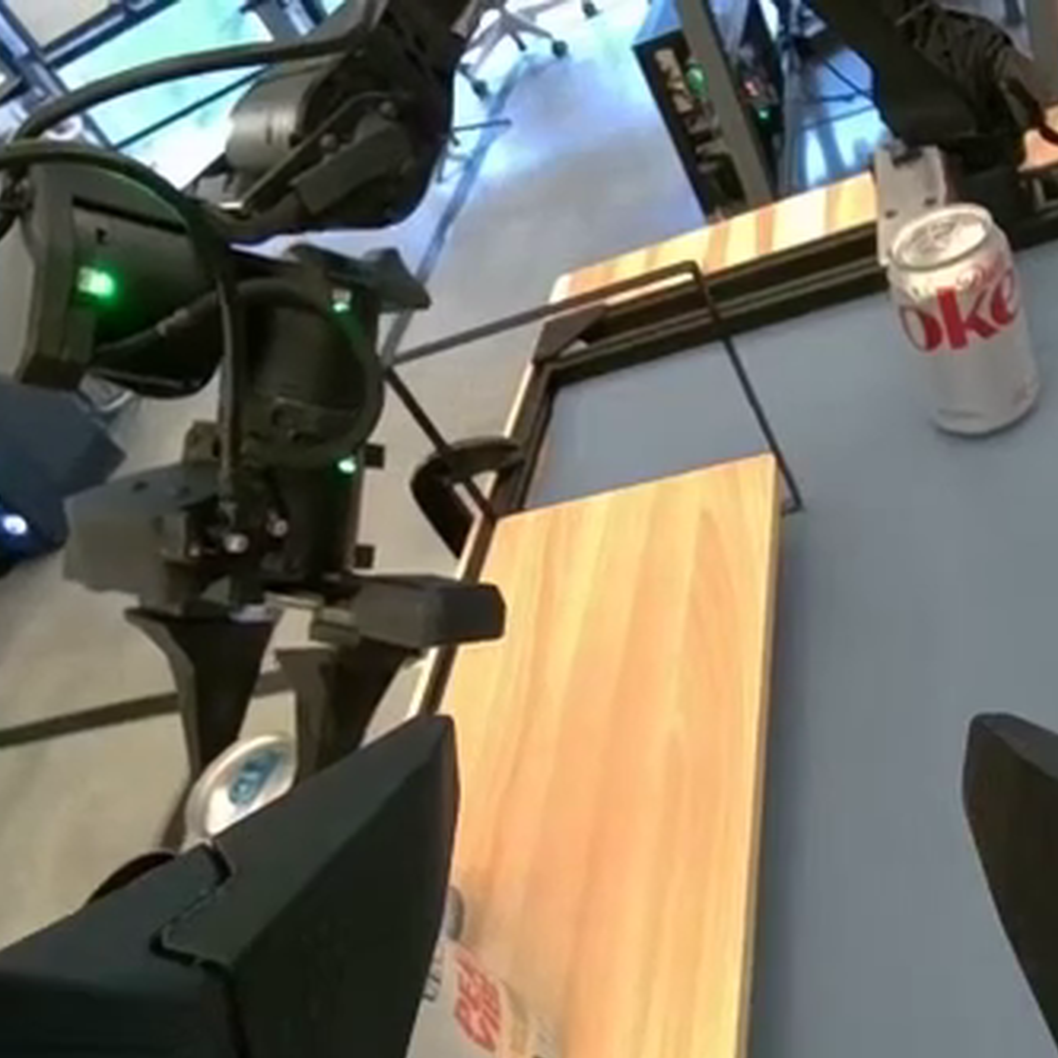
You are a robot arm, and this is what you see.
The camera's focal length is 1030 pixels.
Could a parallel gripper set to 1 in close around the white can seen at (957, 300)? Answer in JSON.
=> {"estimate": false}
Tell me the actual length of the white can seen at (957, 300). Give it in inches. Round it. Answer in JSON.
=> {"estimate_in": 5}
